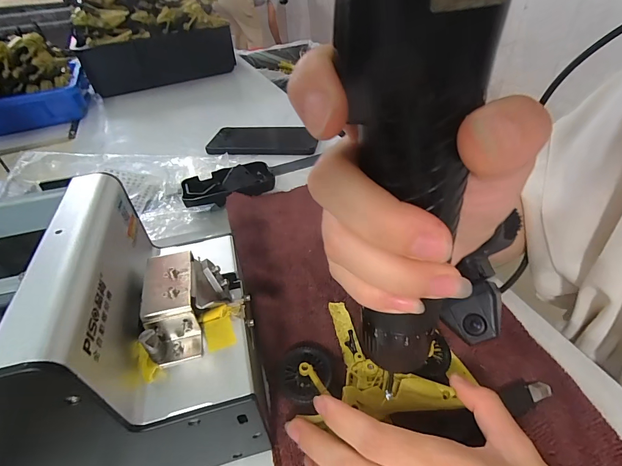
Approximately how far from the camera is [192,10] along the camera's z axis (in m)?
0.717

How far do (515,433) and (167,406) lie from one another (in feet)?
0.599

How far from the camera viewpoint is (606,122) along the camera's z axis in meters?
0.212

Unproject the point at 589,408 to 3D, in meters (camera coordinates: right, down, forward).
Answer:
(0.171, 0.108, 0.208)

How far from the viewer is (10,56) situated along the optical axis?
577mm

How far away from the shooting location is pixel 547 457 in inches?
7.80

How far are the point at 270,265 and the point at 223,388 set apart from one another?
0.521 ft

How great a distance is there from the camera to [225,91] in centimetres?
74.5

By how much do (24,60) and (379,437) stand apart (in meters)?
0.787

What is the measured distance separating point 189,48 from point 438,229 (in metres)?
0.836

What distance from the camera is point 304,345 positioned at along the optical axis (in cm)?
24.9

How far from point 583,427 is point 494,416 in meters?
0.060

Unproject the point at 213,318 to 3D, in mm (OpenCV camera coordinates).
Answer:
(-56, 50, 197)

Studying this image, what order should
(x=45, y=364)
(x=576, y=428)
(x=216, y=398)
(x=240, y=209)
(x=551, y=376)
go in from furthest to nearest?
(x=240, y=209) → (x=551, y=376) → (x=576, y=428) → (x=216, y=398) → (x=45, y=364)

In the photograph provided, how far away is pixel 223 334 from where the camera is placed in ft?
0.624

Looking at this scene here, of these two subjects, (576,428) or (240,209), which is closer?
(576,428)

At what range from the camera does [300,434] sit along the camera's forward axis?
0.199 m

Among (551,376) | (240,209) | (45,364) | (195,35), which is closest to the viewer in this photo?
(45,364)

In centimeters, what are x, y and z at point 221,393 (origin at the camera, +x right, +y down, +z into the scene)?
(-4.4, 7.9, 16.6)

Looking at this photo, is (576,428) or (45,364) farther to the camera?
(576,428)

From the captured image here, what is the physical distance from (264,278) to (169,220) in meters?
0.161

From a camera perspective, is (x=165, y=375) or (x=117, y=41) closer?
(x=165, y=375)

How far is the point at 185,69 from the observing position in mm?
786
